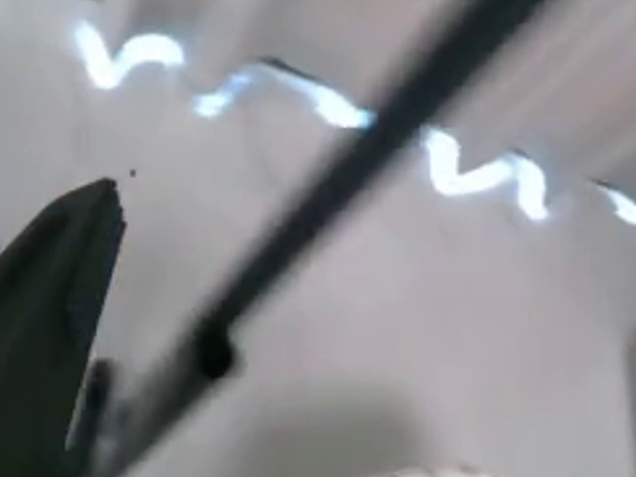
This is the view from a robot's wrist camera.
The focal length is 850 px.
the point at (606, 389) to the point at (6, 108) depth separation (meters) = 0.21
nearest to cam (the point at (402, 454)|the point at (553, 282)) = point at (402, 454)
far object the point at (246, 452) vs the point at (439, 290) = point at (439, 290)
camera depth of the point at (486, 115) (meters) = 1.40
